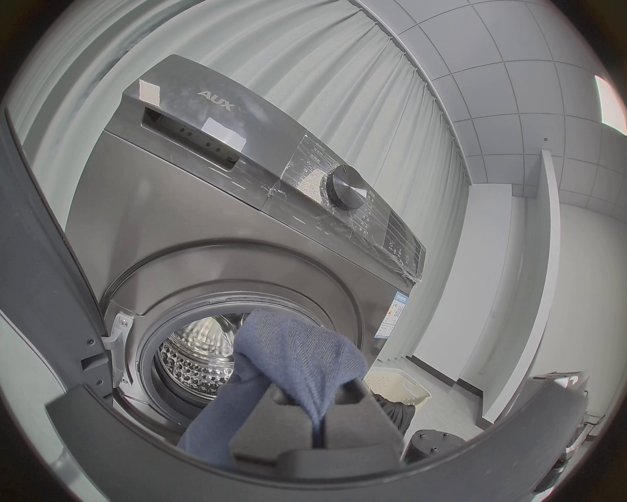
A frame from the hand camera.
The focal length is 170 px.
**Question:** how far away is pixel x=279, y=160 from the camera in this shot
Measure in millimetres. Reply in plain English.
**Answer:** The distance between the lens and pixel x=279, y=160 is 167 mm.

**Question:** How much farther off is pixel x=196, y=329 than pixel x=200, y=182? Measure in millimetres. Reply in plain English.
**Answer:** The depth offset of pixel x=196, y=329 relative to pixel x=200, y=182 is 270 mm.

**Question:** Which is at a greater distance from the camera, pixel x=259, y=108 or pixel x=227, y=336? Reply in plain English.
**Answer:** Out of pixel x=259, y=108 and pixel x=227, y=336, the one further from the camera is pixel x=227, y=336.

